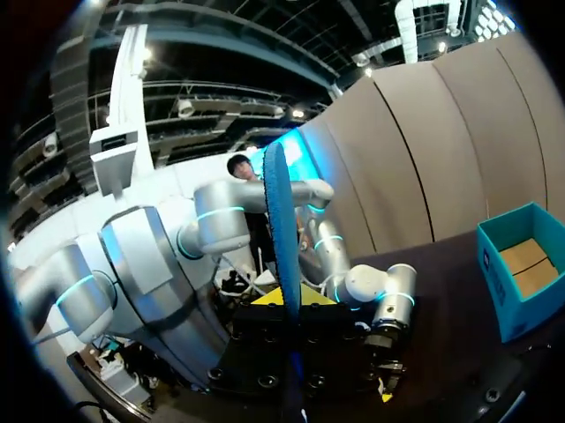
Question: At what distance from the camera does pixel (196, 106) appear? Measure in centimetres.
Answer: about 370 cm

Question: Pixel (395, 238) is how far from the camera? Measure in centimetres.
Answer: about 166 cm

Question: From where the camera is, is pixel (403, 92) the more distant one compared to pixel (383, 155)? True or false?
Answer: false

